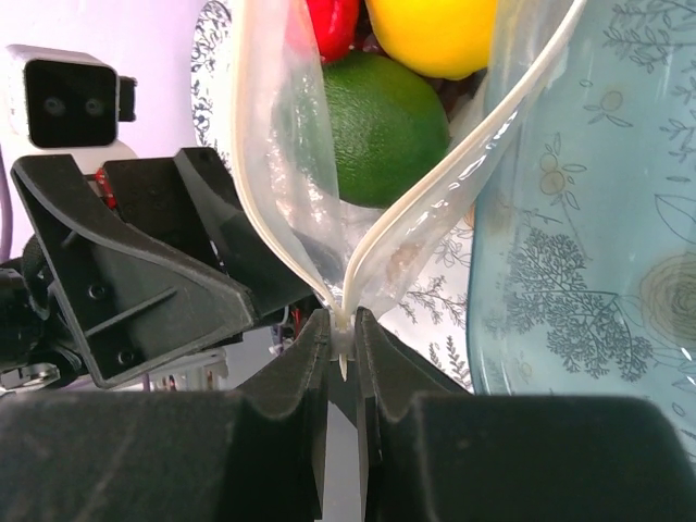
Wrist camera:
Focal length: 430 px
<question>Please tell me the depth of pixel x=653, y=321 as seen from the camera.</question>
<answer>17.7 centimetres</answer>
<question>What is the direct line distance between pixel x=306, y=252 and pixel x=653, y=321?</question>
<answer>14.8 centimetres</answer>
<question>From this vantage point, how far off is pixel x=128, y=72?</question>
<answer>57.9 centimetres</answer>
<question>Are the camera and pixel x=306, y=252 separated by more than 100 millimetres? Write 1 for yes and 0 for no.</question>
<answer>1</answer>
